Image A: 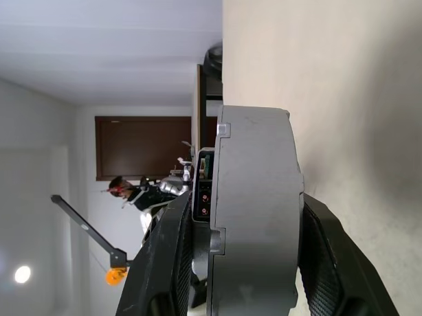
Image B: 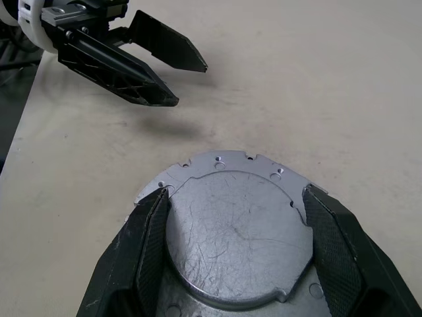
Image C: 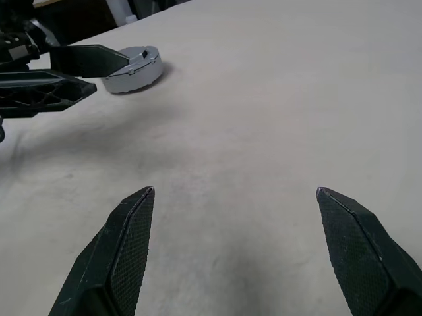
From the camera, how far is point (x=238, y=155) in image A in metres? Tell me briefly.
The camera sees point (x=238, y=155) in image A at a depth of 0.083 meters.
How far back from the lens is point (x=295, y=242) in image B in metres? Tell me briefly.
Seen from the camera, point (x=295, y=242) in image B lies at a depth of 0.091 meters.
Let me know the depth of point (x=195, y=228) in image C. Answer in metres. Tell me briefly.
From where the picture was taken, point (x=195, y=228) in image C is about 0.181 meters away.
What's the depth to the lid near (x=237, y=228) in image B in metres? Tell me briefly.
The lid near (x=237, y=228) in image B lies at roughly 0.094 meters from the camera.
